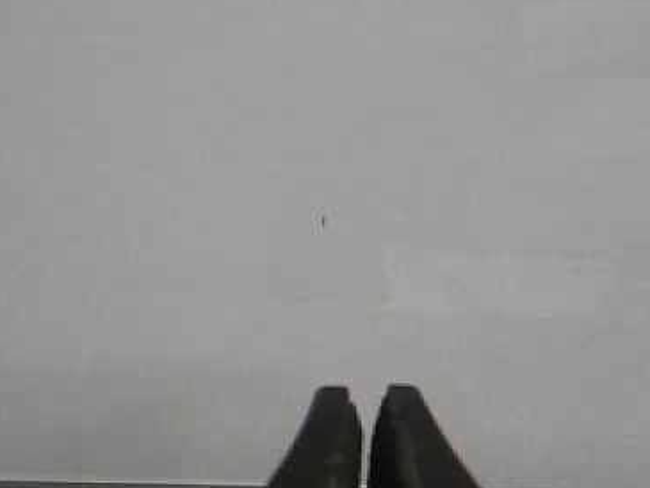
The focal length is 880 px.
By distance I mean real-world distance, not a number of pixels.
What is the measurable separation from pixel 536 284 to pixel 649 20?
2.90 inches

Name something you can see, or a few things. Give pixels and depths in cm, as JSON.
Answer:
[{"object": "whiteboard", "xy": [332, 75], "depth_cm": 21.3}]

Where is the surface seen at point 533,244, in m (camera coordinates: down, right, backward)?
(0.000, 0.055, -0.230)

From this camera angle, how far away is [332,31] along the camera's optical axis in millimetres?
209

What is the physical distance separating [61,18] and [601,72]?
13.0cm

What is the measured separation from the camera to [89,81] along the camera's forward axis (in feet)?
0.706

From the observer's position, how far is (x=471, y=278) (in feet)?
0.770

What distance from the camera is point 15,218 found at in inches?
9.07

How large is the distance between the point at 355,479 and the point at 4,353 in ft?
0.596

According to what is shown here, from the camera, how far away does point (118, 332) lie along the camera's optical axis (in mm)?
244

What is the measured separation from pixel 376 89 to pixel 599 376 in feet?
0.343

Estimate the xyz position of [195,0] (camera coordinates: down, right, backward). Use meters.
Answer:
(-0.057, -0.031, -0.207)

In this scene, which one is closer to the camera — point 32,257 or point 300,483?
point 300,483

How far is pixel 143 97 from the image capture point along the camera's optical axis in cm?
21.6

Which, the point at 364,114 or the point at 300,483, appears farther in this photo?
the point at 364,114

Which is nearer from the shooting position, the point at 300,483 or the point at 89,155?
the point at 300,483

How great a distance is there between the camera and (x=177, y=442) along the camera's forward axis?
0.849 feet

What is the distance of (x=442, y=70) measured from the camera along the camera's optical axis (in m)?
0.212
